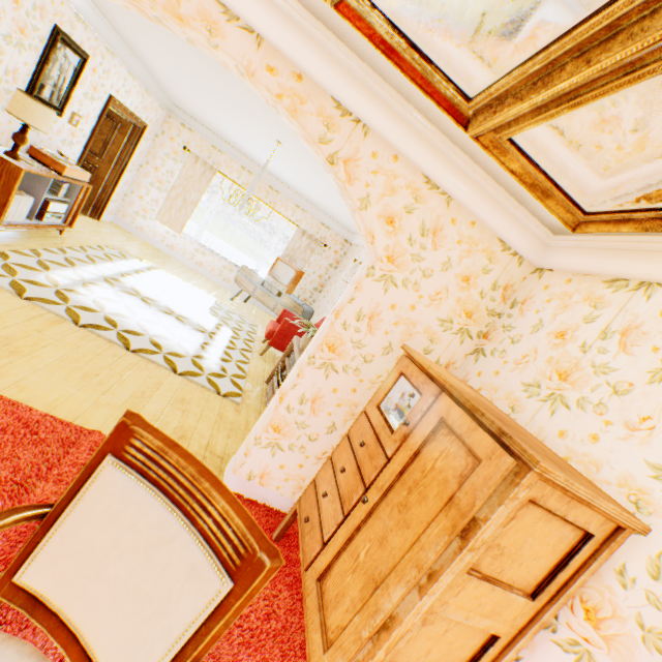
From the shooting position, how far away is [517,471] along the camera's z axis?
123 centimetres

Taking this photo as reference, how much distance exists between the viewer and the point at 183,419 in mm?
3312

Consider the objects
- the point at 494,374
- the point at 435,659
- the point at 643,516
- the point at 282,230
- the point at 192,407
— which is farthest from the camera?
the point at 282,230

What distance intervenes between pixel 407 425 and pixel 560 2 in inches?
72.3

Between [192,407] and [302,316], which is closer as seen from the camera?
[192,407]

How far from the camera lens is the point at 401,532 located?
154 centimetres

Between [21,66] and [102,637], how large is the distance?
6.06 meters

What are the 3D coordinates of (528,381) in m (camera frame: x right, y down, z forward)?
(1.30, 0.33, 2.19)

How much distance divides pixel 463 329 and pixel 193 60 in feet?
14.6

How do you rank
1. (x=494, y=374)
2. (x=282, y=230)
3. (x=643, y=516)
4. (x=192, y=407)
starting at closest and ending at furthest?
(x=643, y=516) < (x=494, y=374) < (x=192, y=407) < (x=282, y=230)

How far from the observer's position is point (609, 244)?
2.07m

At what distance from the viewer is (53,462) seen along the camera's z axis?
214 centimetres

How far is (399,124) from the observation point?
2191 millimetres

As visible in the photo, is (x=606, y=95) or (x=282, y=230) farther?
(x=282, y=230)

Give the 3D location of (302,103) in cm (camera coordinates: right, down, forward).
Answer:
(-18, -146, 213)

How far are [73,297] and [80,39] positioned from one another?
371 centimetres

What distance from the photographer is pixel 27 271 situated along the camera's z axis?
3.95 m

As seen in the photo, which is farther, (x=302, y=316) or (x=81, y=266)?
(x=302, y=316)

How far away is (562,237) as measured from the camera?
242cm

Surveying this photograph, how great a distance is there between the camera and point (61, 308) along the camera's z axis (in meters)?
3.68

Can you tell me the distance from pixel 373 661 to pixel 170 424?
2.51m

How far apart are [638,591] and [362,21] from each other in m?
2.80

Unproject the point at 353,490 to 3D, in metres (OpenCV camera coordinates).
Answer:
(0.13, 0.97, 2.00)
